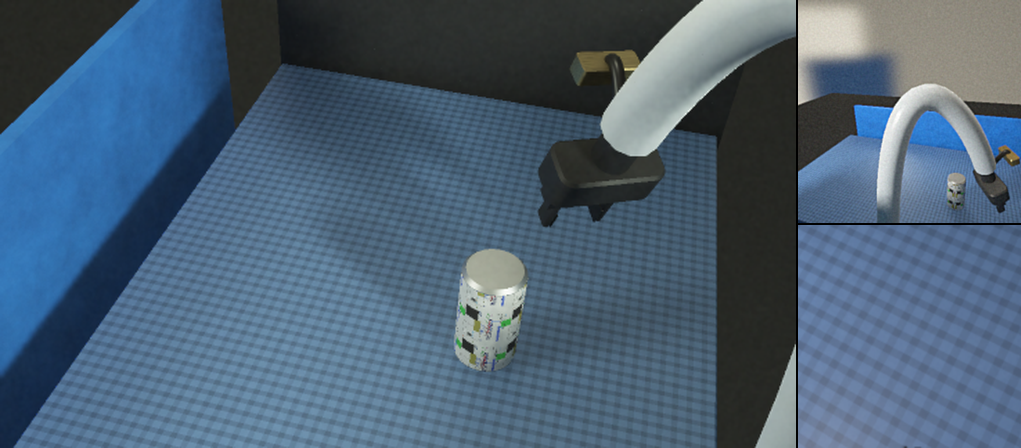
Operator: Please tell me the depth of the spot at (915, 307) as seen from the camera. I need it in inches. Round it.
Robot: 11
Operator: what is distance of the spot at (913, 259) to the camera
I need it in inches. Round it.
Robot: 12
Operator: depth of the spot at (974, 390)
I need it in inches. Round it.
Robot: 11
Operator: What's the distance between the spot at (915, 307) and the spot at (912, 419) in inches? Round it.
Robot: 3
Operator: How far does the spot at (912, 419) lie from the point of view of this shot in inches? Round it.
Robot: 10
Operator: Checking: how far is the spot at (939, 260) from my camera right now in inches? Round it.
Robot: 12
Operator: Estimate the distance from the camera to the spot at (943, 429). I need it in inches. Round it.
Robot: 10
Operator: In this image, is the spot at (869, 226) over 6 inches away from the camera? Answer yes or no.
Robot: Yes
